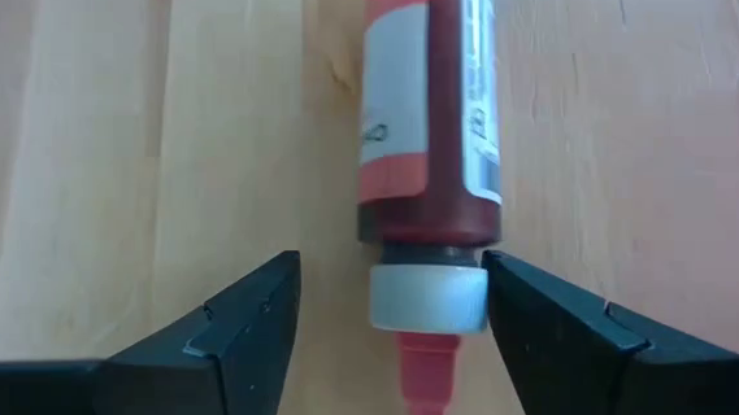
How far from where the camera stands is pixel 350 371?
11.3 centimetres

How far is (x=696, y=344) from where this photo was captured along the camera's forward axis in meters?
0.063

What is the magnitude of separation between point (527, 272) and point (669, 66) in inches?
3.62

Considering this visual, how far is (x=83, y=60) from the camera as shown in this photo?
134 millimetres

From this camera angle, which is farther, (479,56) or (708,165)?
(708,165)

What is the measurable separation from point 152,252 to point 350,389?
0.068 metres

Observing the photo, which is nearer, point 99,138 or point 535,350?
point 535,350

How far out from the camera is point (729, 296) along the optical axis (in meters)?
0.117

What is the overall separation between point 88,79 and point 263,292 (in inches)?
4.11

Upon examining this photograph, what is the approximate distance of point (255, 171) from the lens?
12.5cm

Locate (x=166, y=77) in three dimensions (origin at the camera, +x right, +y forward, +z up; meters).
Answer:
(-0.064, 0.132, 0.042)

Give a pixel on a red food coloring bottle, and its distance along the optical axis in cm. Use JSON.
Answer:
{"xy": [427, 113], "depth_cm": 9.4}

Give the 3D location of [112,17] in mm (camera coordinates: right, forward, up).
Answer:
(-86, 137, 63)

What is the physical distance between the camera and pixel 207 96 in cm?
13.1

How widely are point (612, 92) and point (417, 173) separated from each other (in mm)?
80

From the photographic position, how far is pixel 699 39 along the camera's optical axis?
0.134 m

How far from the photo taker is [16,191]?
0.408 ft
